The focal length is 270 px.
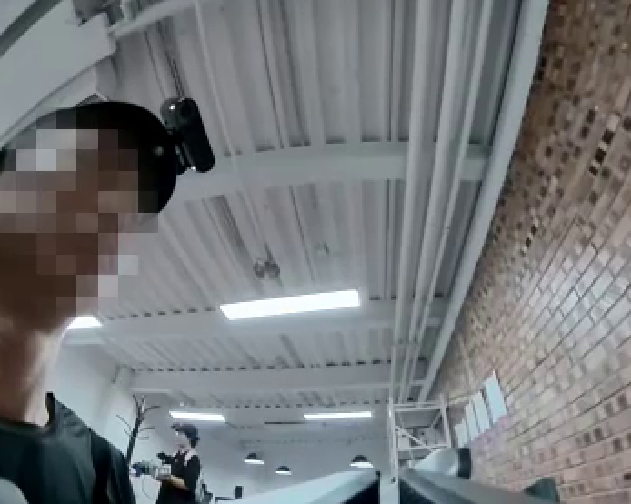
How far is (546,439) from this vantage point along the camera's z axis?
29.21 inches

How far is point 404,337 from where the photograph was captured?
2.86 meters

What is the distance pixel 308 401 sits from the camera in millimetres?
4465

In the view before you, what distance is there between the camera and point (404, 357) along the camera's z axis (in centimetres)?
313.2

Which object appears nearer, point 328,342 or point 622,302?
point 622,302

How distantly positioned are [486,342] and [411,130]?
143.3cm

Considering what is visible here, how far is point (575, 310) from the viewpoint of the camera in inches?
28.57

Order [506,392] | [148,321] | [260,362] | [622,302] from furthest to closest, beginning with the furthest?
[260,362] → [148,321] → [506,392] → [622,302]

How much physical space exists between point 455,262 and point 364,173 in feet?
4.37

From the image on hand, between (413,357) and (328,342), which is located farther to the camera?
(328,342)

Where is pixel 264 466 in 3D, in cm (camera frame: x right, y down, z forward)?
(-115.4, 377.2, 413.1)

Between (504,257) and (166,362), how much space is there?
5.23 meters

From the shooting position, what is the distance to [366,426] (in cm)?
409.6

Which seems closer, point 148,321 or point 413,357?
point 413,357

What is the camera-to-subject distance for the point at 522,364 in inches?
41.76

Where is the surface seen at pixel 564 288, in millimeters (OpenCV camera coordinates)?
(968, 86, 807)

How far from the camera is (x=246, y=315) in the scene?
2.48 meters

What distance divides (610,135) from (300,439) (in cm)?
550.7

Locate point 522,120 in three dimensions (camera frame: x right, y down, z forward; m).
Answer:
(0.978, -0.738, 1.150)

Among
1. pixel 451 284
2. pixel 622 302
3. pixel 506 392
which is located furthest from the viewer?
pixel 451 284

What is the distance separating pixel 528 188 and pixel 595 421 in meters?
1.09

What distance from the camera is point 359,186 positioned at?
223.2cm

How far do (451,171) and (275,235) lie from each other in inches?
63.36
